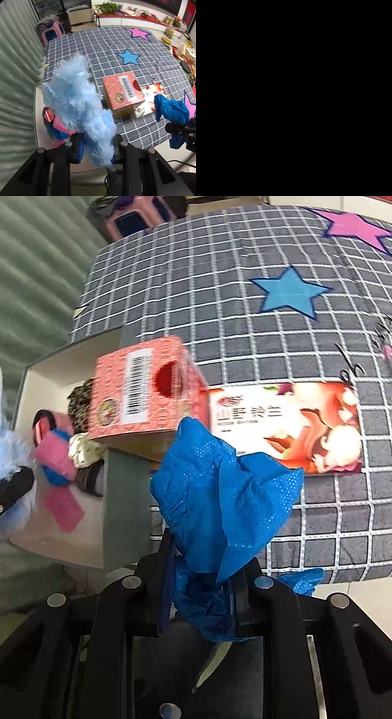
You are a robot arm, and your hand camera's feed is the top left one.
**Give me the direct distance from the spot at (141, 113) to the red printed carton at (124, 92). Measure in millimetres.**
118 millimetres

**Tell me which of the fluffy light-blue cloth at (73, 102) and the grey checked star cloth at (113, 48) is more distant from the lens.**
the grey checked star cloth

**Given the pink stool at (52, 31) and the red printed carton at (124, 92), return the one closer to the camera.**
the red printed carton

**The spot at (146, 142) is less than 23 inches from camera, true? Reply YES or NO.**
YES

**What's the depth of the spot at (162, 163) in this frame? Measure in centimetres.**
4.5 centimetres

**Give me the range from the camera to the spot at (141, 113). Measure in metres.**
0.250 metres

